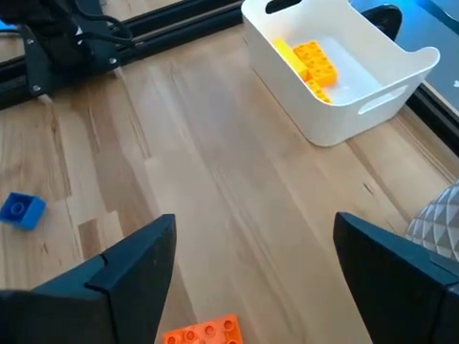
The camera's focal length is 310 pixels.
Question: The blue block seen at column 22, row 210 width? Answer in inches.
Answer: 1.6

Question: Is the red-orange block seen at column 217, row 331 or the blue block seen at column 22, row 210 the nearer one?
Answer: red-orange block

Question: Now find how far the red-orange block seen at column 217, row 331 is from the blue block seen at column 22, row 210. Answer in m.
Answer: 0.237

